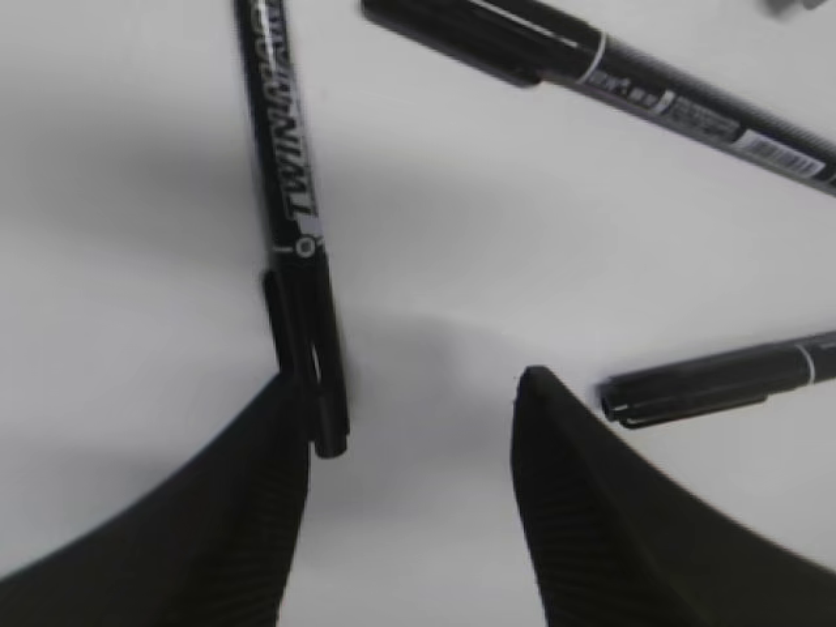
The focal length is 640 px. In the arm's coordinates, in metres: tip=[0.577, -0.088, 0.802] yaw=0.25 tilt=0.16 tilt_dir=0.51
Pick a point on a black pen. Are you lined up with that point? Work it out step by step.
Black pen: at (297, 281)
Going straight down, the gripper lands at: (394, 356)
Error right in the image ≈ -0.021 m
Error up in the image ≈ 0.022 m
Image right, in the arm's axes = (cos(yaw), sin(yaw)) = (cos(0.25), sin(0.25)) = (0.969, 0.247)
Image up, in the arm's axes = (-sin(yaw), cos(yaw)) = (-0.247, 0.969)
Move = error right × image right + error up × image up = -0.021 × (0.969, 0.247) + 0.022 × (-0.247, 0.969) = (-0.026, 0.016) m
Target = tip + move = (0.577, -0.088) + (-0.026, 0.016) = (0.551, -0.072) m
Distance to move = √((-0.026)² + 0.016²) = 0.031 m
Lined up (within 0.02 m)? 0.031 ≥ 0.02, so no
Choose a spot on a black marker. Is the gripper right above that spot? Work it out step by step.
Black marker: at (724, 382)
Going straight down, the gripper lands at: (394, 356)
Error right in the image ≈ 0.075 m
Error up in the image ≈ -0.006 m
Image right, in the arm's axes = (cos(yaw), sin(yaw)) = (cos(0.25), sin(0.25)) = (0.969, 0.247)
Image up, in the arm's axes = (-sin(yaw), cos(yaw)) = (-0.247, 0.969)
Move = error right × image right + error up × image up = 0.075 × (0.969, 0.247) + (-0.006) × (-0.247, 0.969) = (0.074, 0.013) m
Target = tip + move = (0.577, -0.088) + (0.074, 0.013) = (0.651, -0.075) m
Distance to move = √(0.074² + 0.013²) = 0.075 m
Lined up (within 0.02 m)? 0.075 ≥ 0.02, so no
